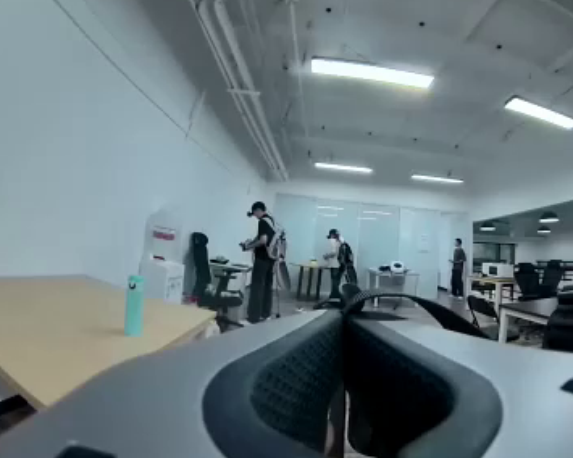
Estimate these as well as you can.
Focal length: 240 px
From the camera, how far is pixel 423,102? 4.002 m
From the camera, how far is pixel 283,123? 5.532 m
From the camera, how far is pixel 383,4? 2.150 m
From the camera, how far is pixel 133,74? 1.813 m
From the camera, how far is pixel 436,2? 1.871 m
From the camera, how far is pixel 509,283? 2.918 m
